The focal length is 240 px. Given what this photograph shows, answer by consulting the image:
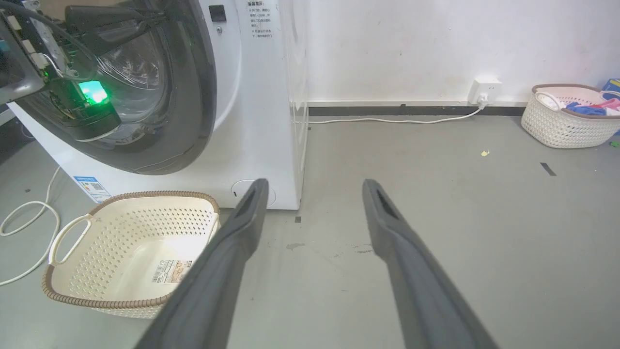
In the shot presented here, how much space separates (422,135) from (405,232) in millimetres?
945

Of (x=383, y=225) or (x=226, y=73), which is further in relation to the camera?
(x=226, y=73)

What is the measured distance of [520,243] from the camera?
1.865 ft

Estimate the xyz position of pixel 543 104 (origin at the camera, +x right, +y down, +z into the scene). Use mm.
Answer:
(827, -236, 787)

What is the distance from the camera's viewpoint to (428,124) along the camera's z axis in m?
0.969

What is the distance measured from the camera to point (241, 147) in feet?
1.644

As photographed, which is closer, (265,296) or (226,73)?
(226,73)

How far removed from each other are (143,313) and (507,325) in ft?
2.275

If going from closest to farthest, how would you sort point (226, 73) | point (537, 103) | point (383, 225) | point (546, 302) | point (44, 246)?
point (383, 225)
point (226, 73)
point (546, 302)
point (44, 246)
point (537, 103)

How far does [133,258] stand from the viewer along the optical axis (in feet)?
1.899

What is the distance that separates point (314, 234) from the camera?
2.044 ft

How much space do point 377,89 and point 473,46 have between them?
0.360 m

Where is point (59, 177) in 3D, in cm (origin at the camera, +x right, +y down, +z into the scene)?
(-90.7, 1.9, 82.7)

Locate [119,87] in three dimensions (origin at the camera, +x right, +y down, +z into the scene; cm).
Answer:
(-35.9, -16.3, 44.0)

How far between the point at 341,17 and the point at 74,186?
108.1 centimetres

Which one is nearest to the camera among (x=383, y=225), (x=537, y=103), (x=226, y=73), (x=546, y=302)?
(x=383, y=225)

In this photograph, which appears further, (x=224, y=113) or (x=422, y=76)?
(x=422, y=76)

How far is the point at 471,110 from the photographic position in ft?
3.185

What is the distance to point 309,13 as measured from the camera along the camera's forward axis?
2.589ft

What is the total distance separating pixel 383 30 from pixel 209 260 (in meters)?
0.945

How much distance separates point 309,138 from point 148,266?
650 millimetres

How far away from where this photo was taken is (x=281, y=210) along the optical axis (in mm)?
683

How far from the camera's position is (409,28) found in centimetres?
79.6
